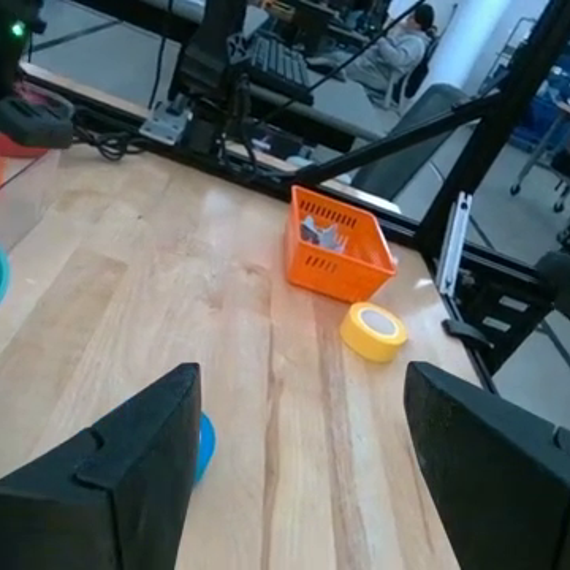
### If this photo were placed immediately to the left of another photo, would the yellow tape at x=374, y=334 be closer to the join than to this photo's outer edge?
yes

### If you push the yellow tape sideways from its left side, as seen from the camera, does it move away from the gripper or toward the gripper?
away from the gripper

